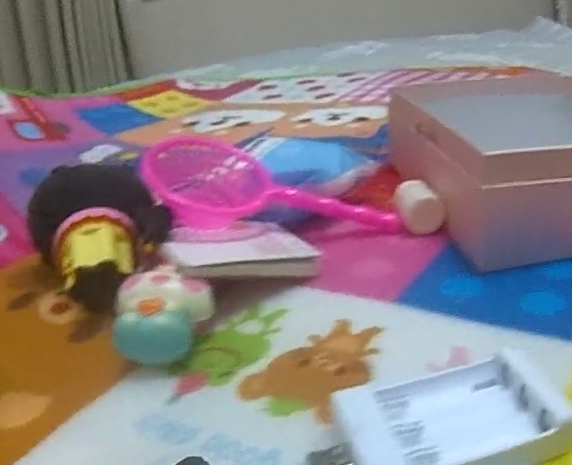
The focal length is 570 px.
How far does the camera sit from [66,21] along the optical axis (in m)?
1.89

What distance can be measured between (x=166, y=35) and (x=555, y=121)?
1.87 meters

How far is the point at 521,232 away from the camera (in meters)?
0.29

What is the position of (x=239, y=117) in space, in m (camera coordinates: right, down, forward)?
(-0.060, -0.144, 0.712)

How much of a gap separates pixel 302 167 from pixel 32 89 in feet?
6.32

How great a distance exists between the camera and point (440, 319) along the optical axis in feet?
0.86

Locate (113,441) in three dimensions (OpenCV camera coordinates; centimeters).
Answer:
(-7.5, 8.4, 22.3)

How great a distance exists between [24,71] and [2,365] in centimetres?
198.1

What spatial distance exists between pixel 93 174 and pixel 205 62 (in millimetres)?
1889

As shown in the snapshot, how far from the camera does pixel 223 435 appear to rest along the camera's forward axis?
0.21 meters

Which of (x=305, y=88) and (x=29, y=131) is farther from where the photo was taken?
(x=305, y=88)

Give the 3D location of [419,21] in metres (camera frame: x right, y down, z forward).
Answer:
(0.504, -0.872, 2.193)

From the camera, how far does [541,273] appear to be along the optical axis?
0.29 metres

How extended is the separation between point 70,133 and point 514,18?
7.008 feet

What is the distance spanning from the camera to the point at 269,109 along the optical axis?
0.73 metres

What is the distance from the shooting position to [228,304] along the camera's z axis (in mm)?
310

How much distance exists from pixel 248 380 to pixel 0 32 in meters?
2.10

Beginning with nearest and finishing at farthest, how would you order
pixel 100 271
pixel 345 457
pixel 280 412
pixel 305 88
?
pixel 345 457, pixel 280 412, pixel 100 271, pixel 305 88

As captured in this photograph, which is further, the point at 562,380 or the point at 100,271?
the point at 100,271

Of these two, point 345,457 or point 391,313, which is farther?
point 391,313

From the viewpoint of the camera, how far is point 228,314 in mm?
302

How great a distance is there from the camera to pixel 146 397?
0.816ft

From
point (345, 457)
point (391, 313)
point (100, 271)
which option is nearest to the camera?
point (345, 457)
